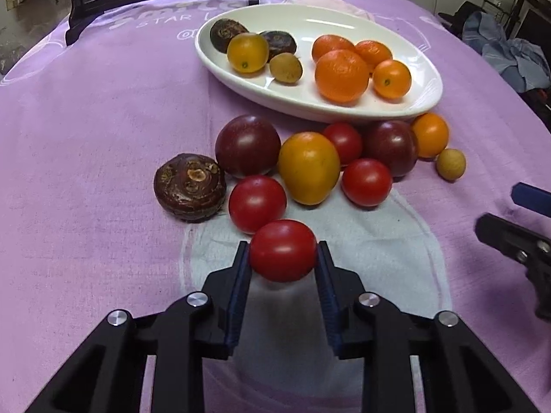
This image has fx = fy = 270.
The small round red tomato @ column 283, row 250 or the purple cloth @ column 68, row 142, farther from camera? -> The purple cloth
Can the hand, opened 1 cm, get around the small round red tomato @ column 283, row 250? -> No
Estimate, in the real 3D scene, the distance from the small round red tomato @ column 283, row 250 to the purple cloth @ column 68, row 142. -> Around 20.7 cm
